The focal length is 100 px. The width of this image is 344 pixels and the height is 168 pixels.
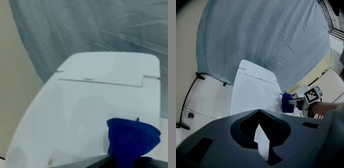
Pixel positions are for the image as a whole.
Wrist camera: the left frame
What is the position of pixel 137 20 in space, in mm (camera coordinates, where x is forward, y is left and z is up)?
(358, -202, 295)

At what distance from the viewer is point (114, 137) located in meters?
0.097

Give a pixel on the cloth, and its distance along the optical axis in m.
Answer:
[131,137], 0.085 m

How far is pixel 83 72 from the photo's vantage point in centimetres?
36.5

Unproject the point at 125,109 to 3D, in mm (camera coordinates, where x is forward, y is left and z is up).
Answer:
(197, -91, -56)

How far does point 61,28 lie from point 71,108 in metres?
0.550

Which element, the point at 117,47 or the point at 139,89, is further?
the point at 117,47

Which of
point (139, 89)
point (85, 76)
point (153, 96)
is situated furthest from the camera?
point (85, 76)

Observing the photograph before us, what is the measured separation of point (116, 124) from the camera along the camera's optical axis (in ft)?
0.346

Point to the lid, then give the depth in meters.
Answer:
(79, 112), 0.243 meters

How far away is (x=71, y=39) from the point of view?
623mm

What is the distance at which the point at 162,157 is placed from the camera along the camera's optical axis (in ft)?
1.134

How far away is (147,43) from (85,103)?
399mm

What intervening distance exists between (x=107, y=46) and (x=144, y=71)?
308mm

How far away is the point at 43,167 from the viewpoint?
17.7cm

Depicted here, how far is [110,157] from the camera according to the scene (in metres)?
0.078

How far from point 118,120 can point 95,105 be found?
13.3 centimetres

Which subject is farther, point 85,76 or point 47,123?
point 85,76

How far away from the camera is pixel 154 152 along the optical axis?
0.344 feet
